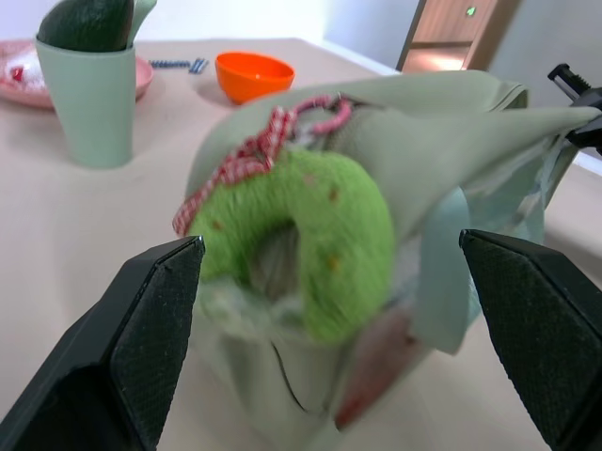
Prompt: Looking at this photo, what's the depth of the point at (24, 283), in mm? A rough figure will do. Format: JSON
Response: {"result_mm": 229}

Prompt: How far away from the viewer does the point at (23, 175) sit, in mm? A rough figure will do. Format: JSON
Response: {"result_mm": 310}

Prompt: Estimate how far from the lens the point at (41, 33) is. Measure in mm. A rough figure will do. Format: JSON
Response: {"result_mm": 271}

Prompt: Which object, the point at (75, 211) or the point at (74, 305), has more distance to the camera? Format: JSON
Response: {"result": "point at (75, 211)"}

